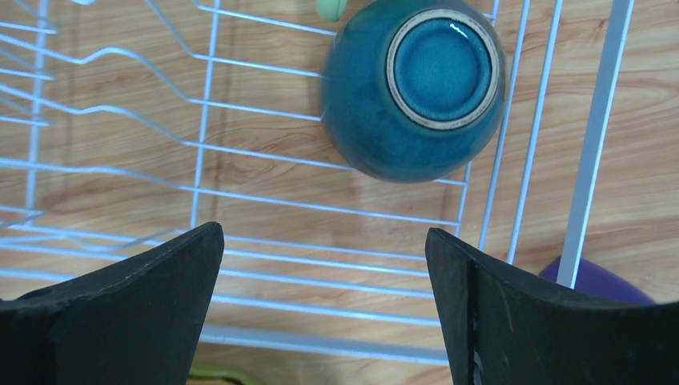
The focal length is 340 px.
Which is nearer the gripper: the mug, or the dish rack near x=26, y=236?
The mug is nearer.
